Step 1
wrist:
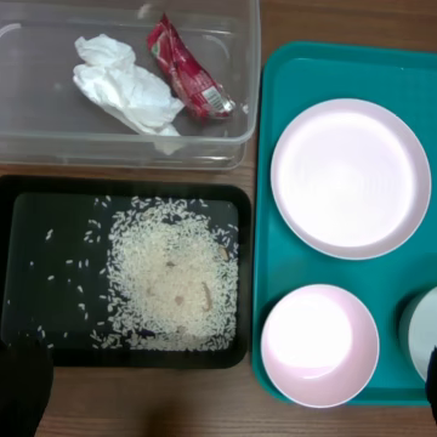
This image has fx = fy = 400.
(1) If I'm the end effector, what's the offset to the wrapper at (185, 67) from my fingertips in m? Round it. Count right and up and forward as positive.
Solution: -0.06, 0.03, 0.40
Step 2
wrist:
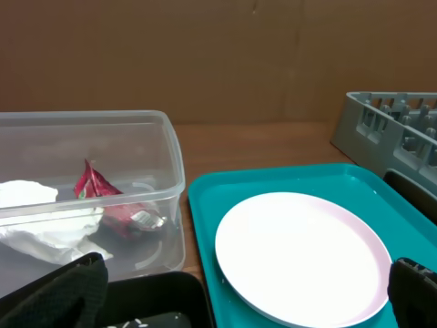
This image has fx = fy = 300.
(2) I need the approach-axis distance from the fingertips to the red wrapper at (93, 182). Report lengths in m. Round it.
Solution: 0.23
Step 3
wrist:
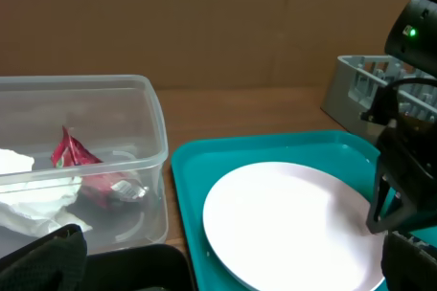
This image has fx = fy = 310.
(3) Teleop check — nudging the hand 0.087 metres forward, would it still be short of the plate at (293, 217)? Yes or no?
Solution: Yes.
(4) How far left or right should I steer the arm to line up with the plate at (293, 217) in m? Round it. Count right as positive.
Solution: 0.06
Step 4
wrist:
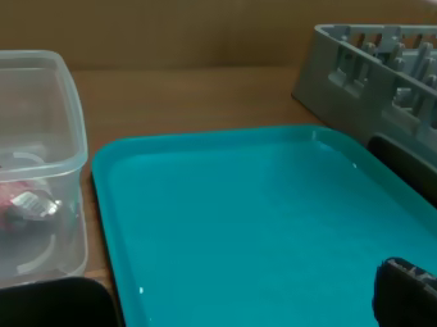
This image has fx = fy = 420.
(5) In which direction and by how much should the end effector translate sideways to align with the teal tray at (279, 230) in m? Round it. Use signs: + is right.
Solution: 0.09
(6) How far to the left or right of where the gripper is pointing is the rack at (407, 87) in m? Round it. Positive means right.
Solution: 0.24
